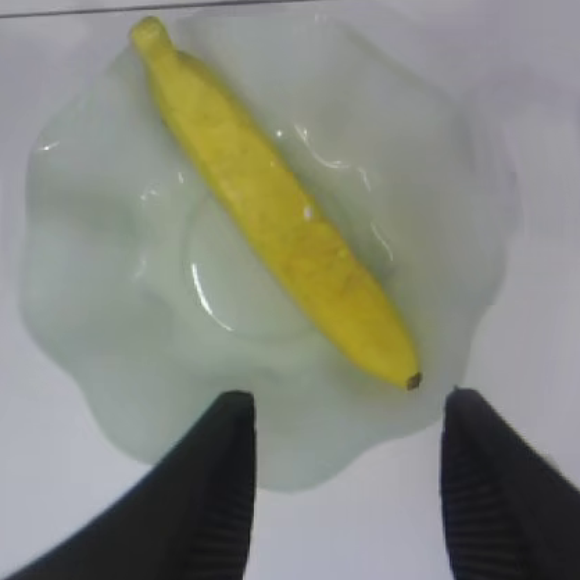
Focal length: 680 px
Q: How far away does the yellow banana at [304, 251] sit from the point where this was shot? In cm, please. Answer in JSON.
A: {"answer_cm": 31.9}
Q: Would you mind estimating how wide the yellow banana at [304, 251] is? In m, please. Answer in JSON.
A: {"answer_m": 0.035}
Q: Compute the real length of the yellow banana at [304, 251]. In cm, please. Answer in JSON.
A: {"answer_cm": 19.2}
